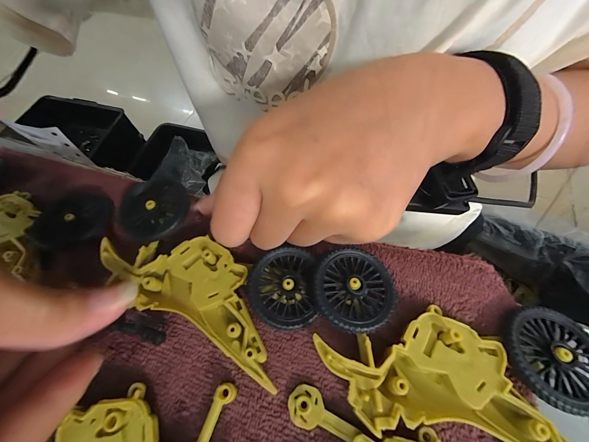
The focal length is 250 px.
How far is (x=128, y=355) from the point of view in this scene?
11.7cm

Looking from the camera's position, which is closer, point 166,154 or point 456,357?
point 456,357

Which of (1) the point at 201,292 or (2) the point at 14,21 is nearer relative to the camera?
(1) the point at 201,292

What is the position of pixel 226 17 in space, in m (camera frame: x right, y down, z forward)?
(-0.041, -0.122, 0.151)

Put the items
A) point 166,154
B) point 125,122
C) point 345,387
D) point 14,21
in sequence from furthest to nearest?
1. point 166,154
2. point 125,122
3. point 14,21
4. point 345,387

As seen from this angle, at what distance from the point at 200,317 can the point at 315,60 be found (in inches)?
6.54

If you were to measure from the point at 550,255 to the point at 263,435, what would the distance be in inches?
31.83

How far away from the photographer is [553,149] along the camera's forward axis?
0.456 feet

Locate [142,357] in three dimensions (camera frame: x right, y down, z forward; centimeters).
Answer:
(-7.0, 6.2, 11.6)

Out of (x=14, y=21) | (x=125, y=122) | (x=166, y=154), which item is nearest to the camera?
(x=14, y=21)

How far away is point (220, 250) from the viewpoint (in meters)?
0.128

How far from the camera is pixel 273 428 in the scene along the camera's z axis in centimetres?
10.2

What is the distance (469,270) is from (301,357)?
9.2cm

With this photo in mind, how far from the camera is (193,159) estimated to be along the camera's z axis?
929mm

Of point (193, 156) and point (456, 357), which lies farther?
point (193, 156)

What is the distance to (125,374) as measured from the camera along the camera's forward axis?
0.114 m

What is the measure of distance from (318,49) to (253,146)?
0.114 metres

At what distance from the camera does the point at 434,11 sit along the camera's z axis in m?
0.121

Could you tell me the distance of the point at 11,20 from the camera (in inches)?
7.96

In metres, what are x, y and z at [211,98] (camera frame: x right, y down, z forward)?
(-0.071, -0.105, 0.216)

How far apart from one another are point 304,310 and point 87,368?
89mm

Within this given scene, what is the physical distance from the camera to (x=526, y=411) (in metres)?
0.093

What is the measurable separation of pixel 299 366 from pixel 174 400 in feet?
0.183
